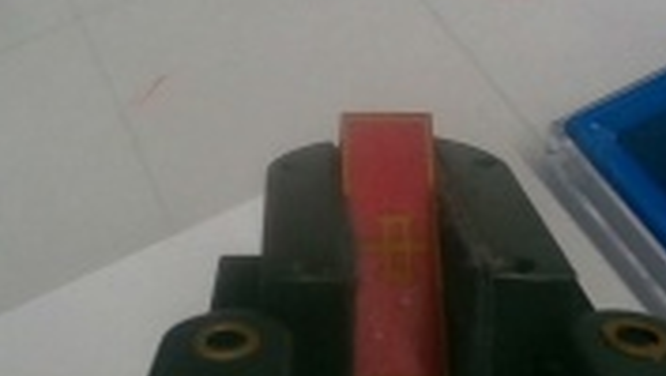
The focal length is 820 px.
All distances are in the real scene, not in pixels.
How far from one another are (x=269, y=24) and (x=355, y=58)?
1.16 inches

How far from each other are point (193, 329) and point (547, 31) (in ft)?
0.58

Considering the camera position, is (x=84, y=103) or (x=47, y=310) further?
(x=84, y=103)

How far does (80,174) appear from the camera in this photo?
8.55 inches

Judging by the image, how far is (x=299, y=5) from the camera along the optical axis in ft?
0.79

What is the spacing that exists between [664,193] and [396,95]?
73mm

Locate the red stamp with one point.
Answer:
(389, 261)

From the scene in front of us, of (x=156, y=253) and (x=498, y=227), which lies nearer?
(x=498, y=227)

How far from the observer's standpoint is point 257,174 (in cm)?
21.1

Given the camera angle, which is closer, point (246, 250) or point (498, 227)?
point (498, 227)

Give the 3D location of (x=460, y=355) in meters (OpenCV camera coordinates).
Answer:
(0.013, 0.017, 0.082)

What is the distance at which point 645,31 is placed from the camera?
0.22 metres

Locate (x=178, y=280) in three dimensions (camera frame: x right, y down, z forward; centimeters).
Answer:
(-3.7, 2.2, 19.7)

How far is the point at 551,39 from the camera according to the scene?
22.3 cm

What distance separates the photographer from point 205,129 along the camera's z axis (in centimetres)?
22.1

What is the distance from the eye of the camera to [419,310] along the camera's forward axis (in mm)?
89

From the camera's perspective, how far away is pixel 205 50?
0.23 m

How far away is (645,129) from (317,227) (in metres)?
0.12
